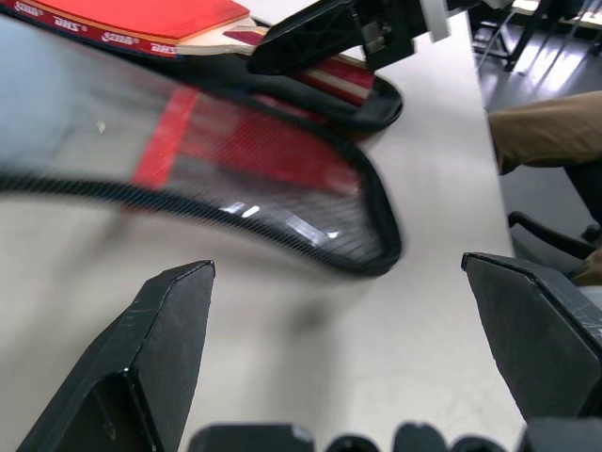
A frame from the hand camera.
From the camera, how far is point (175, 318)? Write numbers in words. eight centimetres
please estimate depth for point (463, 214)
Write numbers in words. twenty centimetres
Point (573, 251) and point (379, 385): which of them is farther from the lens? point (573, 251)
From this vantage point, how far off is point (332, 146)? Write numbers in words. twenty-one centimetres
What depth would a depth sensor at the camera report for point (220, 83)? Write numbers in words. twenty-two centimetres
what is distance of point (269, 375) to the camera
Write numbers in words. thirteen centimetres
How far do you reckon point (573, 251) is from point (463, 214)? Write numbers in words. ninety-seven centimetres
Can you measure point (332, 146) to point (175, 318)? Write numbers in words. fifteen centimetres
